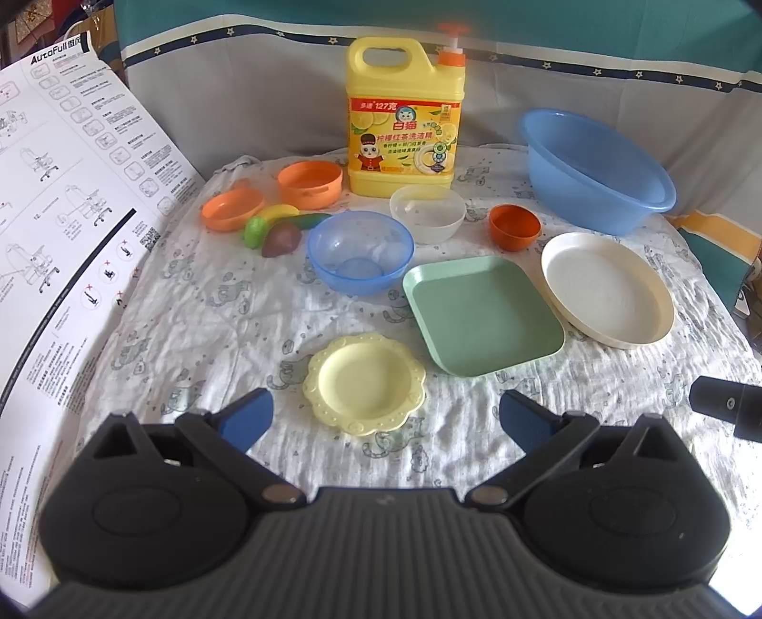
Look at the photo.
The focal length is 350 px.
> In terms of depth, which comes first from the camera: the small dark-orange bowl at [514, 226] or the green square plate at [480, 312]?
green square plate
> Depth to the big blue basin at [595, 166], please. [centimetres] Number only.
53.7
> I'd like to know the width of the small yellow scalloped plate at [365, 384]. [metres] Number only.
0.101
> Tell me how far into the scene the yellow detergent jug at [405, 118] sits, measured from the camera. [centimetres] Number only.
39.9
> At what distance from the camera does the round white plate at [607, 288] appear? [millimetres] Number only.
373
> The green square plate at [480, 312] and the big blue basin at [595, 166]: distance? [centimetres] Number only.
44.2
